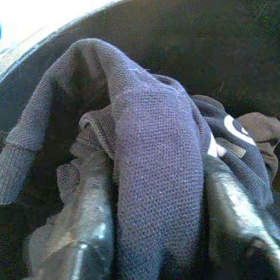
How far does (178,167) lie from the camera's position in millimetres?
68

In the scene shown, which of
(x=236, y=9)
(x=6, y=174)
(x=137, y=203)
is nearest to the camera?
(x=137, y=203)

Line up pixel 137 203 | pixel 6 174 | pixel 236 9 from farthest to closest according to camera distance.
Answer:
pixel 236 9
pixel 6 174
pixel 137 203

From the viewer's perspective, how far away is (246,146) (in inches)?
5.65

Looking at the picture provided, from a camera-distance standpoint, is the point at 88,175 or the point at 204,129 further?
the point at 204,129

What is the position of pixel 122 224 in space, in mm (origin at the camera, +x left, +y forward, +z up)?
(5, 61, -22)

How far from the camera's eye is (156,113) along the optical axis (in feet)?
0.247

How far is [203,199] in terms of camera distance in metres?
0.070

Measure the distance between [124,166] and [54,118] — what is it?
0.208ft

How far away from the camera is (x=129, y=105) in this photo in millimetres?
77

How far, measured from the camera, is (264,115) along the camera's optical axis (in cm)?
23.8

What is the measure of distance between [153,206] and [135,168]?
0.011m

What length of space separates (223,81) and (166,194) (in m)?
0.193

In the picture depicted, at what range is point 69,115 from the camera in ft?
0.389

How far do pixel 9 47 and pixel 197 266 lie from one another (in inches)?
36.13

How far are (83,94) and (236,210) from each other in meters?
0.085

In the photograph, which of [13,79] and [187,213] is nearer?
[187,213]

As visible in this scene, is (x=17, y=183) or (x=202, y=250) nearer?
(x=202, y=250)

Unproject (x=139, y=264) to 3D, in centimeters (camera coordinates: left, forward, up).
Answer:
(0.0, 5.8, -3.1)

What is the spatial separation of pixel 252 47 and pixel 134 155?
18.6 cm

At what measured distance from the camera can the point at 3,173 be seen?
9.9 cm

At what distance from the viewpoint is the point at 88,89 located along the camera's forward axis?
114 mm

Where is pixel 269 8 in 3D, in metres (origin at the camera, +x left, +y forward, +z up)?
(-0.095, 0.177, 0.097)
